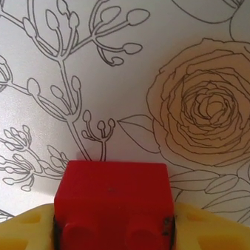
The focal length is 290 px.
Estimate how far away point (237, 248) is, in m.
0.068
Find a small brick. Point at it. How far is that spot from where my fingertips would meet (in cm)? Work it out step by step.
Where the fingertips would meet: pixel (113, 218), depth ≈ 9.3 cm
Small brick: pixel (114, 216), depth ≈ 7.7 cm
Ahead = object depth − fingertip depth = 7.7 − 9.3 = -1.6 cm
Right of the fingertips ≈ 0.0 cm
Down from the fingertips ≈ -0.7 cm
Distance = √(ahead² + right² + down²) = √((-1.6)² + 0.0² + (-0.7)²) = 1.7 cm
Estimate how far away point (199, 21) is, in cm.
7.4
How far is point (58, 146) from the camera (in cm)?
9.6
